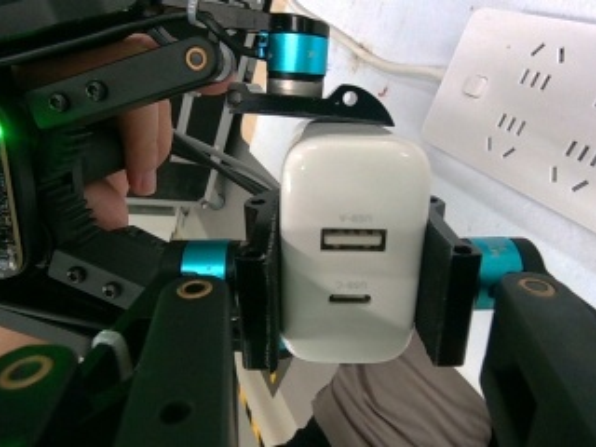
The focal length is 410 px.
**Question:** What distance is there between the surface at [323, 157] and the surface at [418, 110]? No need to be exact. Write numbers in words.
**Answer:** Ten inches.

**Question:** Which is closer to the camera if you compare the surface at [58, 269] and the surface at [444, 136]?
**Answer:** The surface at [58, 269].

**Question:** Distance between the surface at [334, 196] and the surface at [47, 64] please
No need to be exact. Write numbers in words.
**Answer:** Three inches.

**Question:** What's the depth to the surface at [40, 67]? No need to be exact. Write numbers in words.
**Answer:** Four inches.

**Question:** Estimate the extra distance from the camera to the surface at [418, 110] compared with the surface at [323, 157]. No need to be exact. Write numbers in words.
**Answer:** Nine inches.

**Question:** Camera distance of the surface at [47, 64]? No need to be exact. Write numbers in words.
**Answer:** Four inches.

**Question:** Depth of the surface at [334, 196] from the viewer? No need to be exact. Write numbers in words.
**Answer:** Four inches.

